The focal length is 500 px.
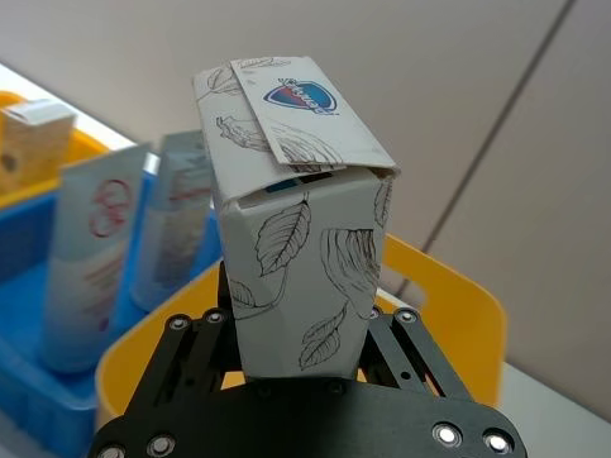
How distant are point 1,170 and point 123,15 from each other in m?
0.311

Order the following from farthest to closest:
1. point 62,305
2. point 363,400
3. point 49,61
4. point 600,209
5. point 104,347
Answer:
1. point 49,61
2. point 600,209
3. point 104,347
4. point 62,305
5. point 363,400

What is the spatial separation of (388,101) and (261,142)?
0.468 m

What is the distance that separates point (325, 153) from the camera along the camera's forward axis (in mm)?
96

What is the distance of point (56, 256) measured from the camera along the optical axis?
29.6 cm

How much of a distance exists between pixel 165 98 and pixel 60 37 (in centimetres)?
19.9

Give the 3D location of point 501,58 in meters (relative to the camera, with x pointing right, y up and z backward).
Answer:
(0.189, 0.165, -0.488)

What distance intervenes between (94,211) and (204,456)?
0.698ft

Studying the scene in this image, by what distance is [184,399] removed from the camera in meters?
0.116

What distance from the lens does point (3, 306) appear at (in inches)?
14.41

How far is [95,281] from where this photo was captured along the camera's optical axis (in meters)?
0.307

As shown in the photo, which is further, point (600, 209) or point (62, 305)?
point (600, 209)

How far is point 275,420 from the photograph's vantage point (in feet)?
0.366

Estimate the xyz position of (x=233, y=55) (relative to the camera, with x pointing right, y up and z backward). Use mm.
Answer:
(-88, 212, -597)

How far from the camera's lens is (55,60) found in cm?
71.7

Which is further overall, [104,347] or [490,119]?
[490,119]

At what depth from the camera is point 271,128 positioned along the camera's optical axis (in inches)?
4.16

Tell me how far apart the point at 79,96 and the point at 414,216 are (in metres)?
0.520

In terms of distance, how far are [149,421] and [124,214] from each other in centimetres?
21.3

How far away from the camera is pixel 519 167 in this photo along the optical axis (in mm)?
520

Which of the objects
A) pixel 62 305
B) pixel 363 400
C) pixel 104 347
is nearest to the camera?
pixel 363 400

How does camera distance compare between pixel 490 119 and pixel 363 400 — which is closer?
pixel 363 400

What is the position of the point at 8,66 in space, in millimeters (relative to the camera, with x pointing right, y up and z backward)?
(-474, 260, -754)
